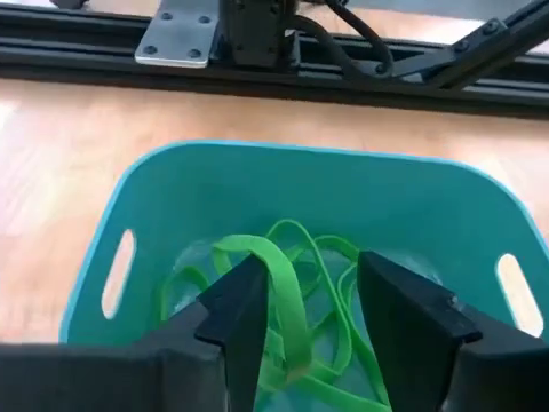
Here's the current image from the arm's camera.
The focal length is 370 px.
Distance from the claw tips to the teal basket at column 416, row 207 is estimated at 8.2 centimeters.
